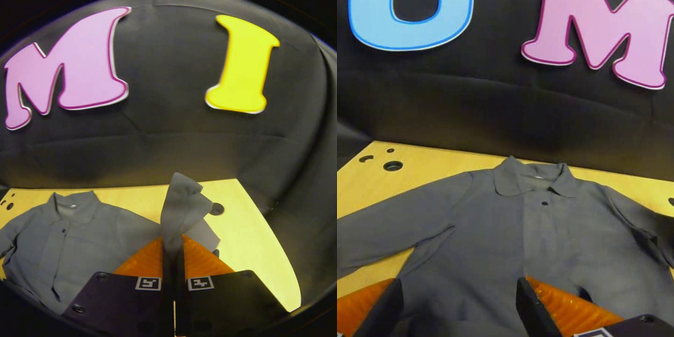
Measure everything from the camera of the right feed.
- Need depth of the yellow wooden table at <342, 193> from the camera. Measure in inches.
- 18.7 inches
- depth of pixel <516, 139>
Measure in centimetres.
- 67.0 centimetres
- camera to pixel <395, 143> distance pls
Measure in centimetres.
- 73.6 centimetres
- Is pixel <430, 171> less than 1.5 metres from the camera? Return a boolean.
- true
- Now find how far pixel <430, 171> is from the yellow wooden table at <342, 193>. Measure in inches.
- 9.5 inches
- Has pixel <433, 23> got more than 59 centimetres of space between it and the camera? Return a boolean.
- false
